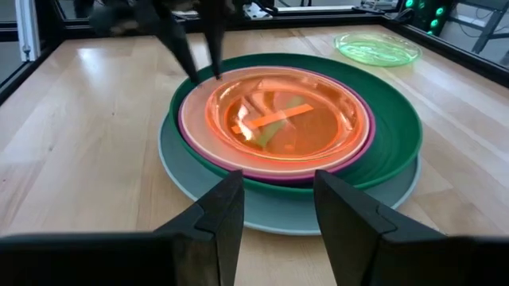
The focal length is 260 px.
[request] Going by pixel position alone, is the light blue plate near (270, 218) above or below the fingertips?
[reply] below
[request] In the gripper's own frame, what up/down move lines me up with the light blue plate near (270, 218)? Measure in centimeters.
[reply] down 6.9 centimeters
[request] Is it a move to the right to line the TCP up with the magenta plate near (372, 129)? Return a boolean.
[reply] true
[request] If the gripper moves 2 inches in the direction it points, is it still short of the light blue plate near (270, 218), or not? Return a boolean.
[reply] true
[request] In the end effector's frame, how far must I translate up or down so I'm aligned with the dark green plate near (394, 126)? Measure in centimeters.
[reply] down 2.3 centimeters
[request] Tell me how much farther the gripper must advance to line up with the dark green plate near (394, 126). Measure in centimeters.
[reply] approx. 16.3 centimeters
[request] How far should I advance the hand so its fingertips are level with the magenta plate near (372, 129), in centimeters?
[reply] approx. 13.4 centimeters
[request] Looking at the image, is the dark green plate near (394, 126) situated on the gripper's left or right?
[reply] right
